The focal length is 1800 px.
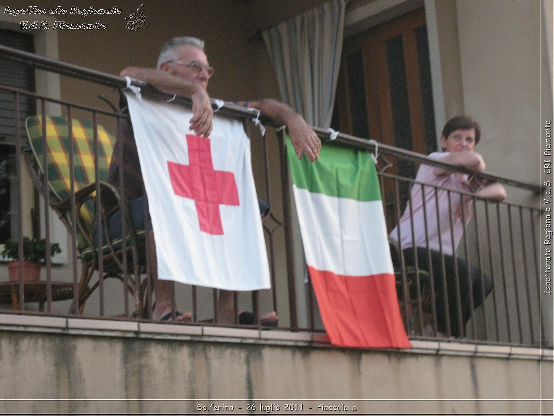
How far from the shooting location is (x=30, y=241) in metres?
11.0

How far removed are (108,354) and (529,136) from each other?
19.6 ft

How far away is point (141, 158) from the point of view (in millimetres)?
7121

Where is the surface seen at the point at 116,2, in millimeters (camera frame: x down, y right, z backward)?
(-1559, -1220, -13664)

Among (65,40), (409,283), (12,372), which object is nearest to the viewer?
(12,372)

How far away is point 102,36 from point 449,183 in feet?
11.7

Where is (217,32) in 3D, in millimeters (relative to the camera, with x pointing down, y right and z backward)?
(-1446, -490, -14852)

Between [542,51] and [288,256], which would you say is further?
[542,51]

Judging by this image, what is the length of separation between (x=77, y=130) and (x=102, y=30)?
9.81ft

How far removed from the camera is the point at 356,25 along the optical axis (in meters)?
14.0

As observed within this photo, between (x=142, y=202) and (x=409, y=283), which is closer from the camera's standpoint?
(x=142, y=202)

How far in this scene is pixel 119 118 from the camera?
739 cm

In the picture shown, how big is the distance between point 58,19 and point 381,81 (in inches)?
105

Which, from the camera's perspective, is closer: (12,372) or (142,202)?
(12,372)

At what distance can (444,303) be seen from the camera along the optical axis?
10008 mm

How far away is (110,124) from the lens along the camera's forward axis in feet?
42.7

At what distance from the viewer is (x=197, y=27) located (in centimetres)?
1457

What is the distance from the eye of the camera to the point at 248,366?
7387mm

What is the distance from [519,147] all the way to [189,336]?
5.44 metres

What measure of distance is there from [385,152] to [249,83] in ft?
19.1

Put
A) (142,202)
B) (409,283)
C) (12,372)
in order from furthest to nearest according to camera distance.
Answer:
(409,283) > (142,202) > (12,372)

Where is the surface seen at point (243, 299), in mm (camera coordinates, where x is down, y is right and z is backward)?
(696, -256, -13797)

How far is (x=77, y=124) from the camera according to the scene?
416 inches
